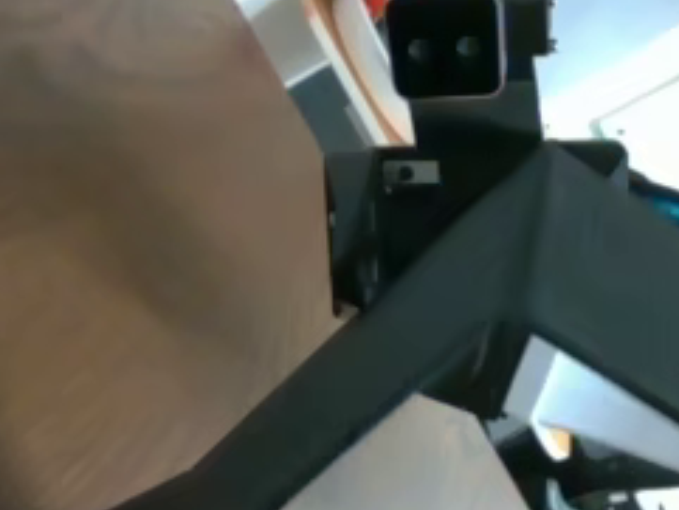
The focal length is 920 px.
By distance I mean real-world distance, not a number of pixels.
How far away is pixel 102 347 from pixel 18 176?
101mm

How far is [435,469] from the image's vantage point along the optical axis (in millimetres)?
859

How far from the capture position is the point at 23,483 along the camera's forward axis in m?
0.397

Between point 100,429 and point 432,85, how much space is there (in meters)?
0.242

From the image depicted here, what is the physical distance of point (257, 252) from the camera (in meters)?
0.738

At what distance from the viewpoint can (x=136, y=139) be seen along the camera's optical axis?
651 millimetres

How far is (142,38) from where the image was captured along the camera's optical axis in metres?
0.741

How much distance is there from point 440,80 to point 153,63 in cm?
44.3

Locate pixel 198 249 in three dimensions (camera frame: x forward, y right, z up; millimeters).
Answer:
(650, -96, 3)

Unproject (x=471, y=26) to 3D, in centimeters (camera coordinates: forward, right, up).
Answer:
(33.0, 4.8, 8.1)

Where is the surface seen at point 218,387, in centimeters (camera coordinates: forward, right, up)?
(58.0, -7.5, -8.4)

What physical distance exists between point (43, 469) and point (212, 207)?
1.059ft

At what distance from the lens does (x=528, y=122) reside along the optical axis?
0.344 m

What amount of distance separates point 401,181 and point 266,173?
498 millimetres

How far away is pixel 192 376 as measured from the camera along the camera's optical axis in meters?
0.560

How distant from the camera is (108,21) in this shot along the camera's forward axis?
706mm

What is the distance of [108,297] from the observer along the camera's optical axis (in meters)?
0.523
